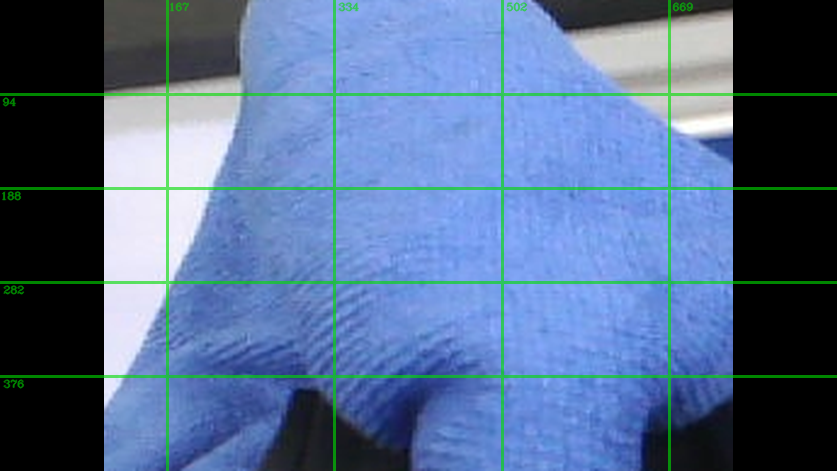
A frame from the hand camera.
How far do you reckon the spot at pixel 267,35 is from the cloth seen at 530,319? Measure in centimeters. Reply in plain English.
Looks like 6.2 centimetres.
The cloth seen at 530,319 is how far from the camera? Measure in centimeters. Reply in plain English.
It's roughly 9.7 centimetres from the lens.
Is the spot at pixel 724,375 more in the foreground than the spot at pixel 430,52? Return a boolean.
true
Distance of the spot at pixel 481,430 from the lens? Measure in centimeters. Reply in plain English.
Depth: 9.3 centimetres.
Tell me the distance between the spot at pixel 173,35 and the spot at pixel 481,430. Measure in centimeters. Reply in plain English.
Around 43.9 centimetres.
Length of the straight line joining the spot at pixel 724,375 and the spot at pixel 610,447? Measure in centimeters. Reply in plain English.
About 1.7 centimetres.
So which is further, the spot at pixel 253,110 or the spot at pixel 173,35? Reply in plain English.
Looks like the spot at pixel 173,35.
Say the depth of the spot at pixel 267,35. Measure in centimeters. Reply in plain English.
It's roughly 14.3 centimetres from the lens.
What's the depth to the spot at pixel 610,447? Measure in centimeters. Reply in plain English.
9.2 centimetres.
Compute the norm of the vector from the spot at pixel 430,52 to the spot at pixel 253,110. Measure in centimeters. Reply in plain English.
2.4 centimetres or so.
